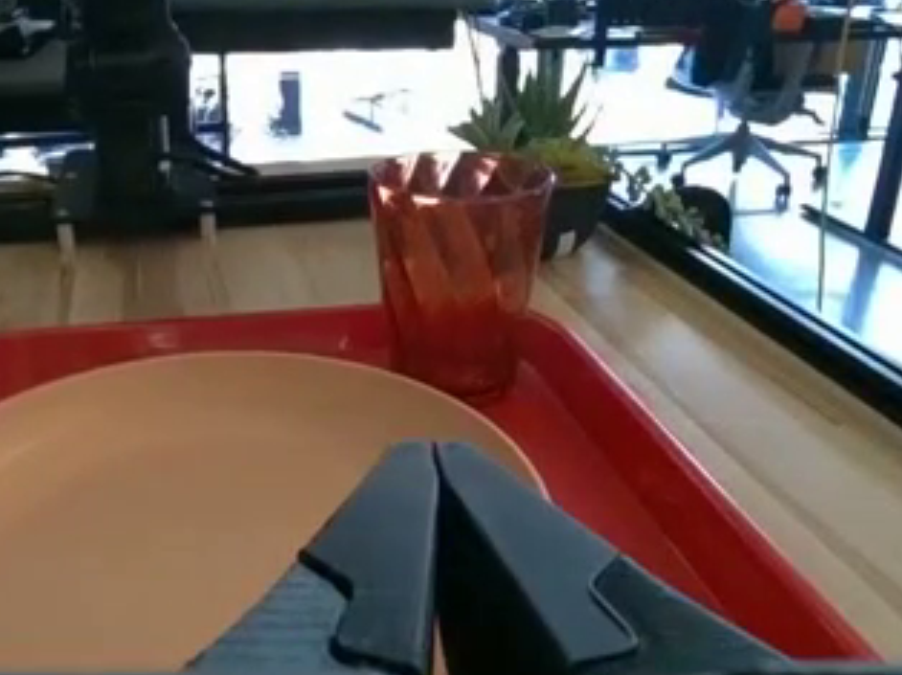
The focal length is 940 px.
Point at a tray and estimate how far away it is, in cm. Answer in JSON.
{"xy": [624, 475], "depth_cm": 41.9}
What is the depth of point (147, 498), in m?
0.399
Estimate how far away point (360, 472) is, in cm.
42.0
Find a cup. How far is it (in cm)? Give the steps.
Location: (469, 254)
Endpoints: (380, 275), (532, 275)
Apparent span = 532 - 380 = 152 px
Real span: about 7.8 cm
Distance = focal length * real span / apparent span = 940 * 7.8 / 152 = 48.2 cm
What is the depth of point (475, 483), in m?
0.091
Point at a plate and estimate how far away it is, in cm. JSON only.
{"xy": [61, 547], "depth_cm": 36.7}
